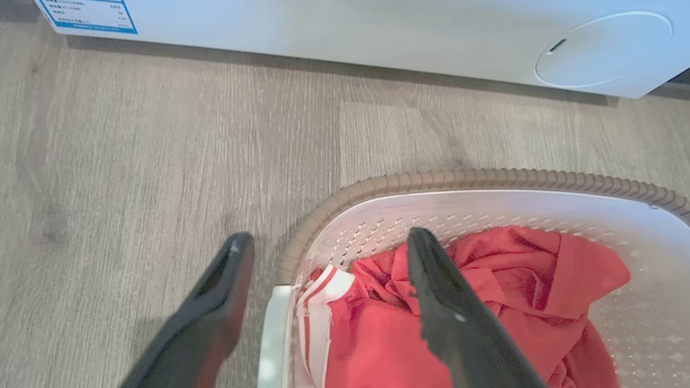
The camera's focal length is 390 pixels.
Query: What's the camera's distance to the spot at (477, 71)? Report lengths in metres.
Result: 0.387 metres, roughly.
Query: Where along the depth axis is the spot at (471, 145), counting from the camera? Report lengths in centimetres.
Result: 40.9 centimetres, roughly.
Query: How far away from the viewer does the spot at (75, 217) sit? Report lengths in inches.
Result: It's about 12.4 inches away.
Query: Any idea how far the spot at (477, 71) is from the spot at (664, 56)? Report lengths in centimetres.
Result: I'd say 17.4 centimetres.
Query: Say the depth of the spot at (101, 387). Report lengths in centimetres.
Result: I'd estimate 28.2 centimetres.
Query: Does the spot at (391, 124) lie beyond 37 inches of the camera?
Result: nope
